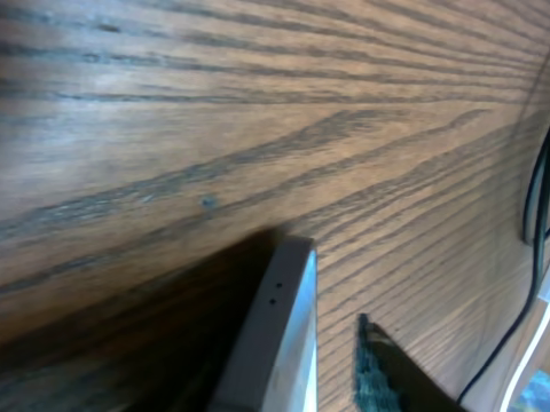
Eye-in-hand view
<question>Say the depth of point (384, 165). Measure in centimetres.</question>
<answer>11.5 cm</answer>
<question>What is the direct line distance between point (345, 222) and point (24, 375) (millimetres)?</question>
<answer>83 mm</answer>
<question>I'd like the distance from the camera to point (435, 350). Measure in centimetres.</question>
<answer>22.1 cm</answer>
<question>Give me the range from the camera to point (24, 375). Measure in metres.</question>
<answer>0.068 m</answer>
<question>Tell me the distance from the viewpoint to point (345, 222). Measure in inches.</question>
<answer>4.4 in</answer>
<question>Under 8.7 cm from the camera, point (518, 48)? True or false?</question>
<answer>false</answer>
